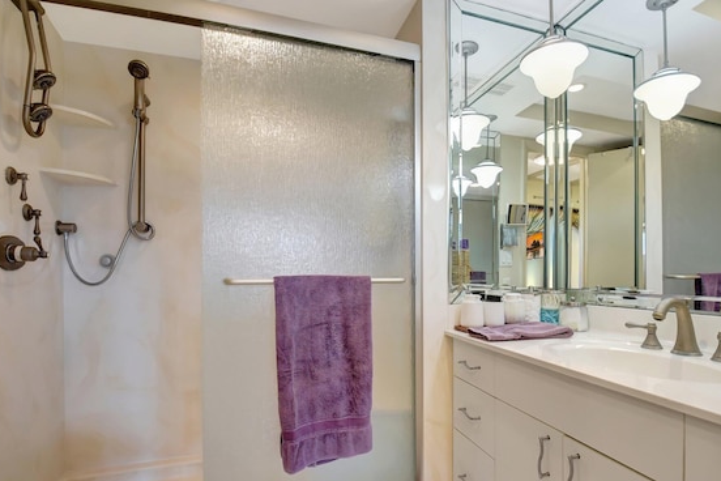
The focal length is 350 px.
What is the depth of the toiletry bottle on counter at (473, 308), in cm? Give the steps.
Edges: (471, 293), (471, 327)
Physical span ~ 13.9 cm
Span in pixels = 327 - 293 = 34 px
Distance = focal length * physical span / span in pixels = 350 * 13.9 / 34 = 143.1 cm
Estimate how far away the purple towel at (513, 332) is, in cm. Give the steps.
Edges: (470, 334), (571, 328)
Physical span ~ 37.4 cm
Span in pixels = sqrt((571 - 470)**2 + (334 - 328)**2) = 101 px
Distance = focal length * physical span / span in pixels = 350 * 37.4 / 101 = 129.6 cm
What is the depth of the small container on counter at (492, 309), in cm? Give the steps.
Edges: (492, 294), (493, 326)
Physical span ~ 13.3 cm
Span in pixels = sqrt((493 - 492)**2 + (326 - 294)**2) = 32 px
Distance = focal length * physical span / span in pixels = 350 * 13.3 / 32 = 145.5 cm
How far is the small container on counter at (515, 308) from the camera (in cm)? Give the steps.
Edges: (514, 292), (514, 323)
Physical span ~ 12.8 cm
Span in pixels = 323 - 292 = 31 px
Distance = focal length * physical span / span in pixels = 350 * 12.8 / 31 = 144.5 cm
